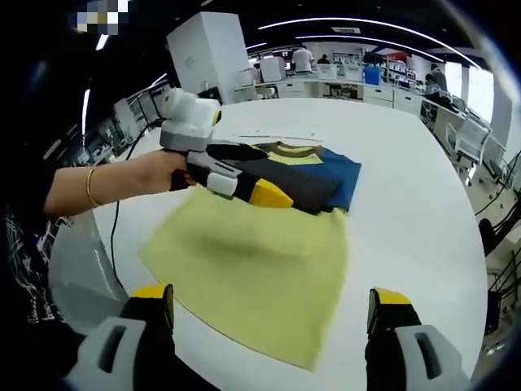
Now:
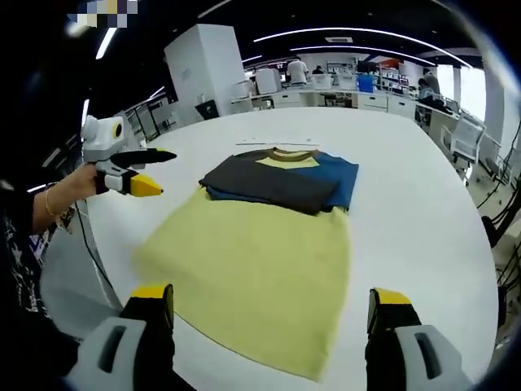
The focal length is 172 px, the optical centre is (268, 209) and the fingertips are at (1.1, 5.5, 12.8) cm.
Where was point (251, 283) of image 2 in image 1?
[252, 279]
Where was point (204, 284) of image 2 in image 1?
[207, 278]
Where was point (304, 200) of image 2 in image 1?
[305, 199]
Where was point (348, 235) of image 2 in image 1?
[347, 237]
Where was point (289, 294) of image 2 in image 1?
[288, 290]
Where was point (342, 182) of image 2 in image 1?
[344, 182]
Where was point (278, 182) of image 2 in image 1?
[280, 179]
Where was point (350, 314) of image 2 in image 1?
[346, 312]
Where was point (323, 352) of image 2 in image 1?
[317, 344]
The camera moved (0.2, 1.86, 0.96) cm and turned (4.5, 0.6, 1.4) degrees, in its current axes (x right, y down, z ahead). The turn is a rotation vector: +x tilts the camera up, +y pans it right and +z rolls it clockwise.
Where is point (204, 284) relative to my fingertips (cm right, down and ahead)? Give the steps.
Match in image 1: (207, 278)
Lens distortion: too large to triangulate
Depth ≈ 20.3 cm
Right of the camera ≈ -8.6 cm
Down from the camera ≈ 10.1 cm
From the fingertips = (right, down, depth) − fingertips = (-8.6, 10.1, 20.3) − (1.1, 5.5, 12.8) = (-9.7, 4.6, 7.5) cm
Is that point where the fingertips would close? no
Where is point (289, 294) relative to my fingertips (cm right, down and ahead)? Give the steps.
Match in image 1: (288, 290)
Lens distortion: small
Corrected for the turn = (288, 290) rotated by (-4.5, -0.6, -1.4) degrees = (289, 307)
Disparity in y = 307 − 294 = 13 px
Pixels from centre = 307 − 209 = 98 px
Depth = (focal length × move down − pixels from centre × move ahead) / disparity = (172 × 1.86 − 98 × 0.96) / 13 = (319.92 − 94.08) / 13 = 225.84 / 13 = 17.4 cm
Right of the camera ≈ 2.3 cm
Down from the camera ≈ 9.5 cm
From the fingertips = (right, down, depth) − fingertips = (2.3, 9.5, 17.4) − (1.1, 5.5, 12.8) = (1.2, 4.0, 4.6) cm
Is that point where the fingertips would close? no
